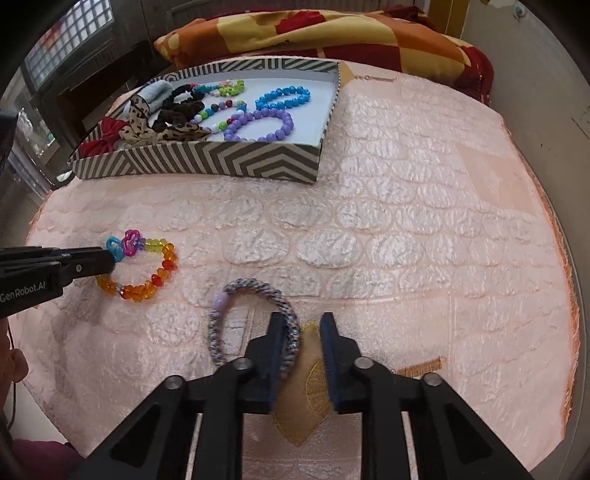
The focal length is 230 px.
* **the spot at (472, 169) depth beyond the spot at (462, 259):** 4 centimetres
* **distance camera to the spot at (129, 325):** 12 centimetres
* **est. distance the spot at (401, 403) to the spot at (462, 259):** 13 centimetres
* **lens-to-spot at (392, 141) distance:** 19 centimetres
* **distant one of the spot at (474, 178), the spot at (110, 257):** The spot at (474, 178)
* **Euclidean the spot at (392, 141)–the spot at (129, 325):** 28 centimetres
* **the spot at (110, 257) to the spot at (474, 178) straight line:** 35 centimetres
